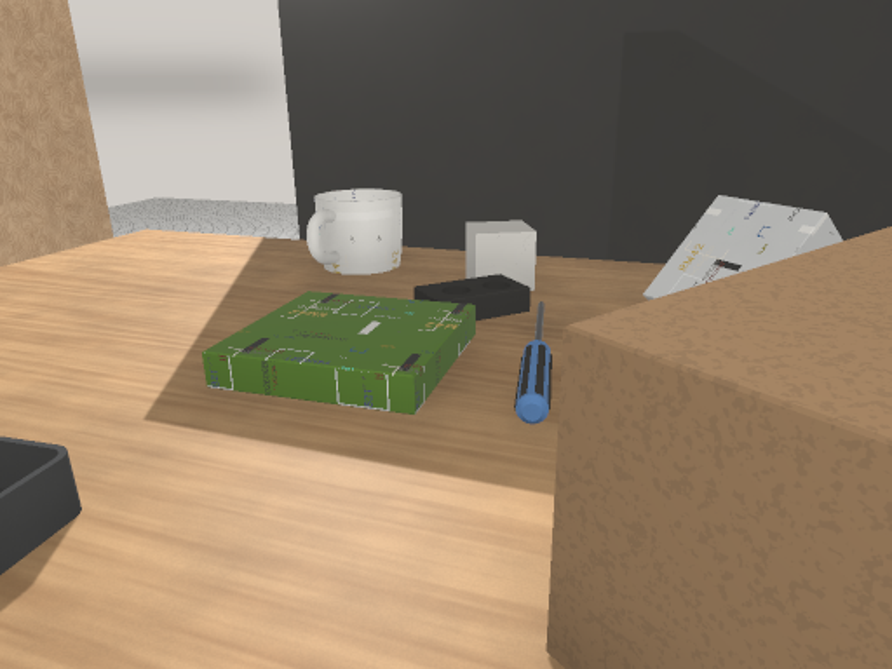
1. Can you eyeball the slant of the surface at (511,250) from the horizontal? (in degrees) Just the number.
90
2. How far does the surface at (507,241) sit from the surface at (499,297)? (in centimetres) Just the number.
6
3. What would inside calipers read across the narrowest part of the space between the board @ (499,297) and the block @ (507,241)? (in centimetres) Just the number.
1
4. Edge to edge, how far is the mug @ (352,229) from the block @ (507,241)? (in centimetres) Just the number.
7
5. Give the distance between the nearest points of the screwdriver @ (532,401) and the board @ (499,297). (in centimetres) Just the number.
1
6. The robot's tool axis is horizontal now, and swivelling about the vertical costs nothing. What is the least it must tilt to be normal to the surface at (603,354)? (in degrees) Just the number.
0
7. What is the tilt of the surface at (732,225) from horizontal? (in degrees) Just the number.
47
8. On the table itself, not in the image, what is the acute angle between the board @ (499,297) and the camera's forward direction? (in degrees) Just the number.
64
